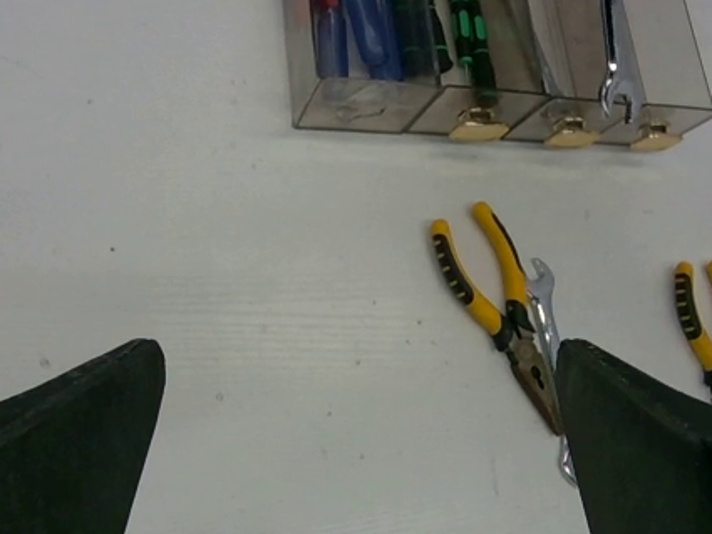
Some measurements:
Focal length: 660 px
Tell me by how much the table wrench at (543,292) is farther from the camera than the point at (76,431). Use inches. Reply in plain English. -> The front-to-back separation from the point at (76,431) back to the table wrench at (543,292) is 13.7 inches.
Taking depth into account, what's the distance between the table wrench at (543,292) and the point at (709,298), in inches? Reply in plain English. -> The Euclidean distance from the table wrench at (543,292) to the point at (709,298) measures 6.3 inches.
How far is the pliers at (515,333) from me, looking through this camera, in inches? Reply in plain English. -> The picture puts the pliers at (515,333) at a depth of 16.8 inches.
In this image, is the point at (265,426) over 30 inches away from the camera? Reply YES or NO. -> NO.
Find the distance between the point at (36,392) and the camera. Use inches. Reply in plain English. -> The distance from the camera to the point at (36,392) is 4.3 inches.
